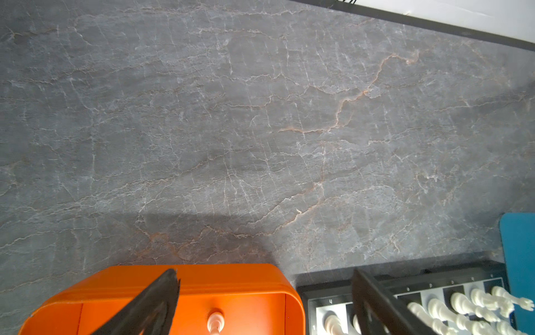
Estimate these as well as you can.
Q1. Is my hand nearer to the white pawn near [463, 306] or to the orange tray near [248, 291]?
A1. The orange tray.

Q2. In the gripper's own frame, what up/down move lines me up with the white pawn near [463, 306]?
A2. 0.131 m down.

